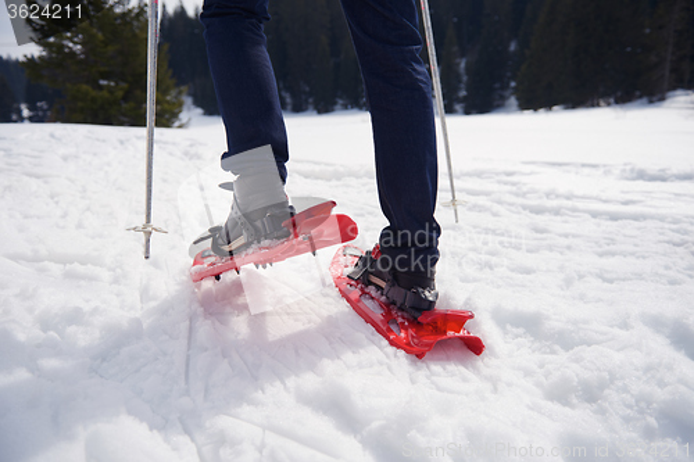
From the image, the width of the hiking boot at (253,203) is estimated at 0.121 metres.
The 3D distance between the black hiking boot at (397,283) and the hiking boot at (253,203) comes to 0.324 metres.
